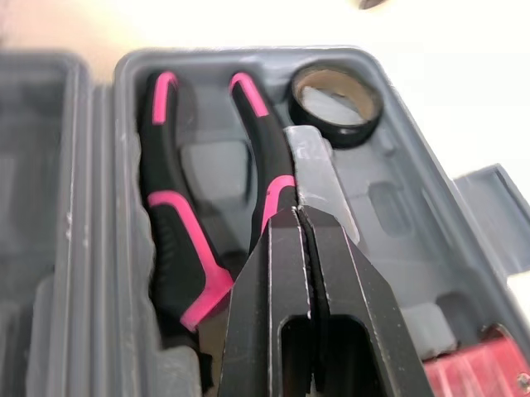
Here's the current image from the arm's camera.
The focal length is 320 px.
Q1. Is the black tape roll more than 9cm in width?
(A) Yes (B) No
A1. (B) No

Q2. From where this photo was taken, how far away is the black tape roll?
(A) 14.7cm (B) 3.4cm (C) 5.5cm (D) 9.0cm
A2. (A) 14.7cm

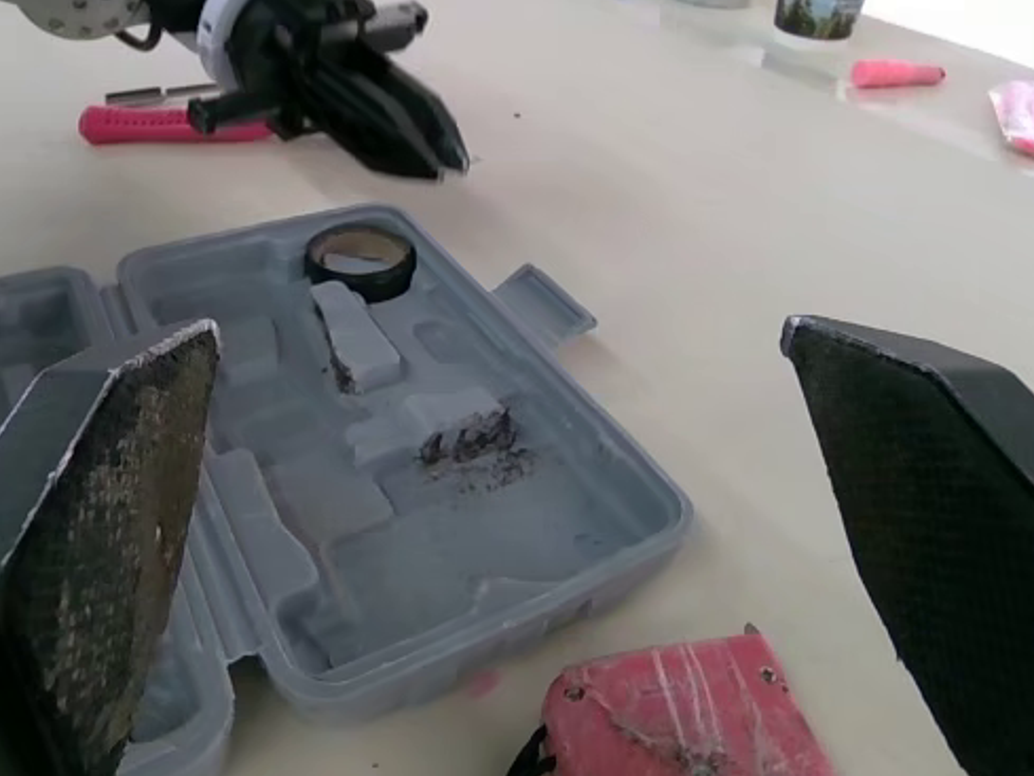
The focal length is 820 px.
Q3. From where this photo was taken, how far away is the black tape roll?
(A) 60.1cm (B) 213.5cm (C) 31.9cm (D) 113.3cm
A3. (C) 31.9cm

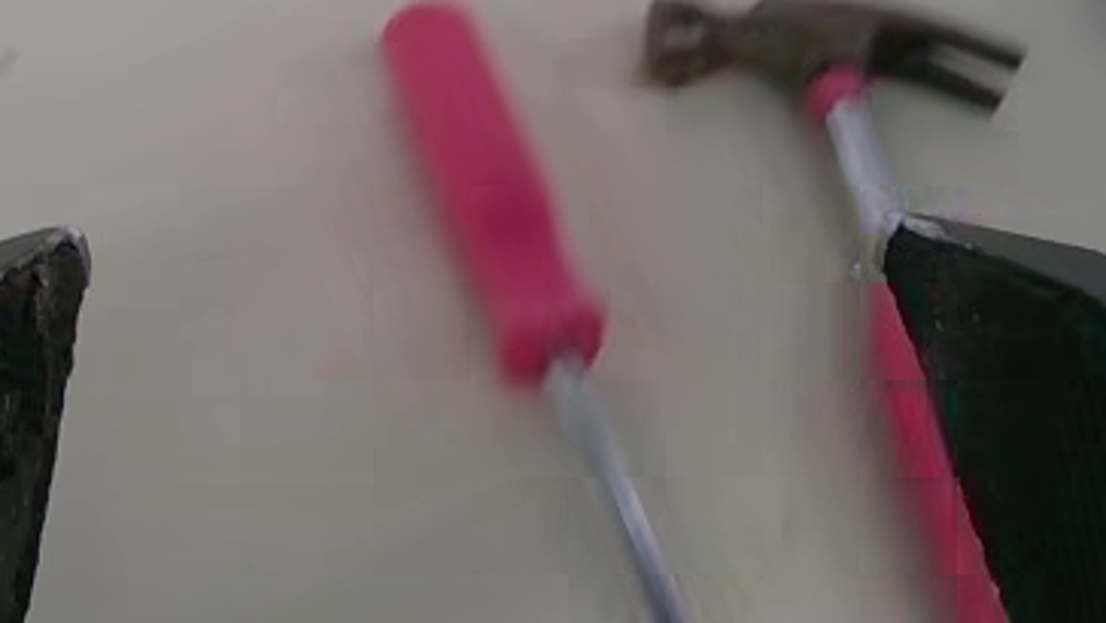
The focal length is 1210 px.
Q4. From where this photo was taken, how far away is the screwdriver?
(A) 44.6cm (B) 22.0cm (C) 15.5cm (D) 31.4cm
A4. (B) 22.0cm

